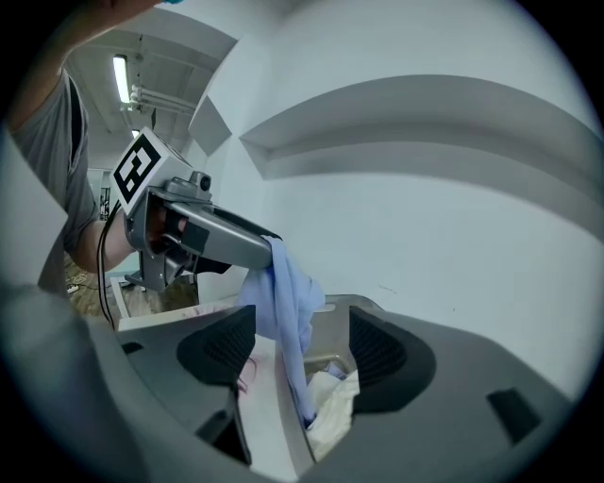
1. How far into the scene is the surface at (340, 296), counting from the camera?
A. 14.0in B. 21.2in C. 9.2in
A. 14.0in
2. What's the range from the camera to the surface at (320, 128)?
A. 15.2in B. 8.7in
A. 15.2in
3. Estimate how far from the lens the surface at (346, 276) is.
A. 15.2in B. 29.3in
A. 15.2in
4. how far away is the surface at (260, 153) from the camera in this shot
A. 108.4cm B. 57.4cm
B. 57.4cm
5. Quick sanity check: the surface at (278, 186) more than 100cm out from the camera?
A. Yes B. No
B. No
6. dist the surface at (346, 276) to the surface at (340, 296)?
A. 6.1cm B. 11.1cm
A. 6.1cm
